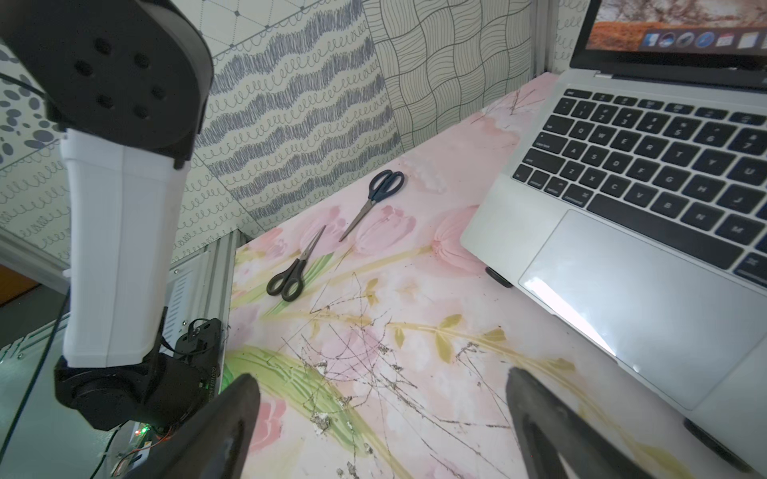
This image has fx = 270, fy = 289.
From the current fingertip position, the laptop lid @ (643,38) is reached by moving 23.4 centimeters to the right, 12.7 centimeters up and 22.6 centimeters forward.
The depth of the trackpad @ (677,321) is 19.9 centimeters.
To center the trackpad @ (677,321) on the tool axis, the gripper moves 22.0 centimeters to the right and 5.6 centimeters down.
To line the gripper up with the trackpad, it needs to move 22.0 centimeters to the right.
